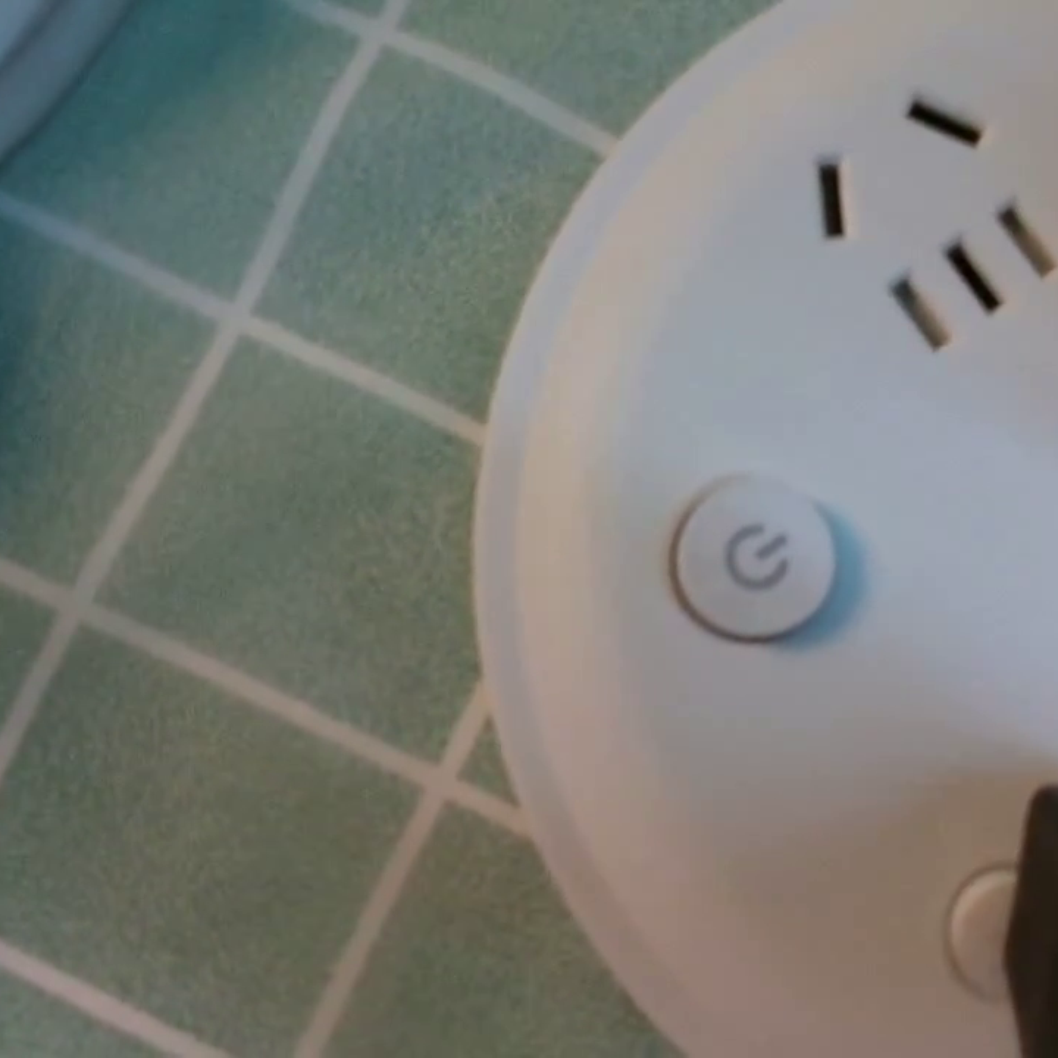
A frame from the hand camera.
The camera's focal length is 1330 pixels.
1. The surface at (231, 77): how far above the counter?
It's 0 mm up.
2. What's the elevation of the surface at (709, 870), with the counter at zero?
Its height is 29 mm.
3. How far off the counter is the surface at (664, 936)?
It's 28 mm up.
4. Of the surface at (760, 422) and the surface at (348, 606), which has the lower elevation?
It's the surface at (348, 606).
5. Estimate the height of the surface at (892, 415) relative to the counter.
It's 30 mm up.
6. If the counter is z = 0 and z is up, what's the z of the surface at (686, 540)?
It's 32 mm up.
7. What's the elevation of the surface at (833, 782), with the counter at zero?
It's 30 mm up.
